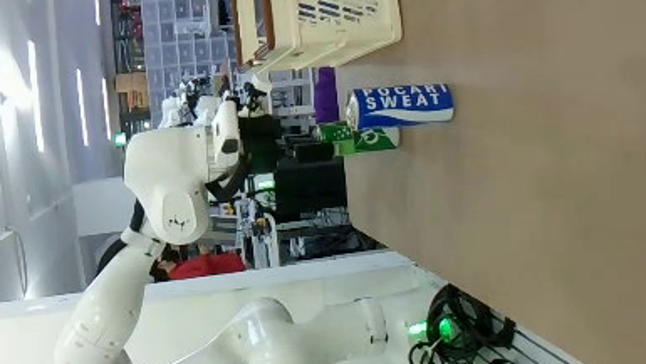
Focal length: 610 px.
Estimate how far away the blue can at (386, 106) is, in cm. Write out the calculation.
Actual size ≈ 13.5 cm
Opposite edges: (345, 109), (451, 102)
Size in pixels = √((451 - 345)² + (109 - 102)²) = 106 px
Distance from the camera = focal length × actual size / size in pixels = 610 × 13.5 / 106 = 77.7 cm
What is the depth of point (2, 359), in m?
1.917
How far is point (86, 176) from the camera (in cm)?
583.5
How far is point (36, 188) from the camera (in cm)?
441.4
